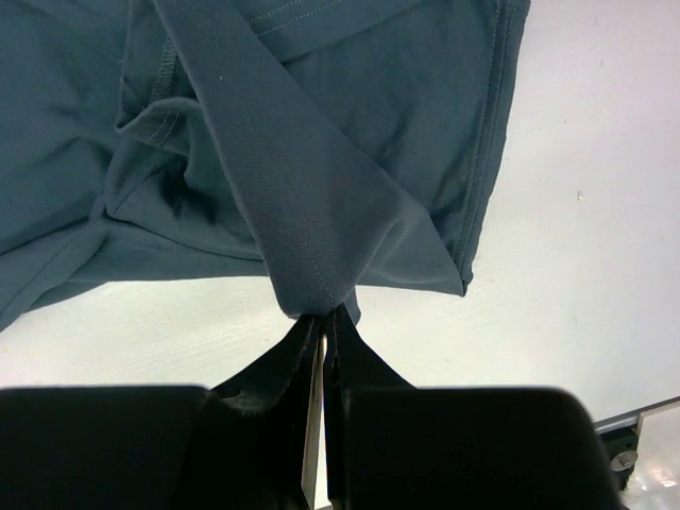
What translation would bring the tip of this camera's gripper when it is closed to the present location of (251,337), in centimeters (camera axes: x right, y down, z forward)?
(-5.5, 3.3, 12.9)

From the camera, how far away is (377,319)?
0.945 ft

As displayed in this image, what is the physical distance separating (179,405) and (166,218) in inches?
6.84

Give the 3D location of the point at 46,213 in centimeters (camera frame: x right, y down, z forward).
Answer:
(-13.4, -2.0, 18.8)

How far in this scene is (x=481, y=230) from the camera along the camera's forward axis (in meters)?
0.267

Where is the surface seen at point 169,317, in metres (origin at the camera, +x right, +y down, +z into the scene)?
(-0.108, 0.037, 0.261)

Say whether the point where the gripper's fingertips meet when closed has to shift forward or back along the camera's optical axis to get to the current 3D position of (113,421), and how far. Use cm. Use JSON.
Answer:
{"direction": "back", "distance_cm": 11.7}

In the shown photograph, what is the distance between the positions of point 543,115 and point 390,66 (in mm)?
98

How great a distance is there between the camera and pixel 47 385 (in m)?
0.270

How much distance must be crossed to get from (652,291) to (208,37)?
34.7 centimetres

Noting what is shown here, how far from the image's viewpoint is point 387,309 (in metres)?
0.286

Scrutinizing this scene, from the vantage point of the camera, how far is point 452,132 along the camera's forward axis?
22.4 centimetres

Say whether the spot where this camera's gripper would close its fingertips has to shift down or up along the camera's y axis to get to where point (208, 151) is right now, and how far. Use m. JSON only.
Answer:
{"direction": "up", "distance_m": 0.066}

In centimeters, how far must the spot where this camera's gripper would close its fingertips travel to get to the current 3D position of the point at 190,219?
8.7

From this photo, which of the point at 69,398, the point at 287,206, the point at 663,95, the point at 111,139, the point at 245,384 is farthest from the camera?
the point at 663,95

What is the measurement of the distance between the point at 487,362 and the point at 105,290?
0.892ft

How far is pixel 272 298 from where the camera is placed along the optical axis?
267 mm

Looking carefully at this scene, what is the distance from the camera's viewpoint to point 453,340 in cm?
30.9

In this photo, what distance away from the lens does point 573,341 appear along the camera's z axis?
1.082ft

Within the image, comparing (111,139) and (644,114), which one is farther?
(644,114)

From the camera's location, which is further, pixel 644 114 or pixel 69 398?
pixel 644 114

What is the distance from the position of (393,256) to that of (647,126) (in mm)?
180

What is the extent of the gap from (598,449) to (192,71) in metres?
0.163

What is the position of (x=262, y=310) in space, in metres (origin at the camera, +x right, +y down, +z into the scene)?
(-0.051, 0.034, 0.270)

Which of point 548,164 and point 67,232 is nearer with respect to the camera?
point 67,232

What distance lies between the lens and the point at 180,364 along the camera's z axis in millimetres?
279

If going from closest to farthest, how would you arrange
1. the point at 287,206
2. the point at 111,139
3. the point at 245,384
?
the point at 245,384
the point at 287,206
the point at 111,139
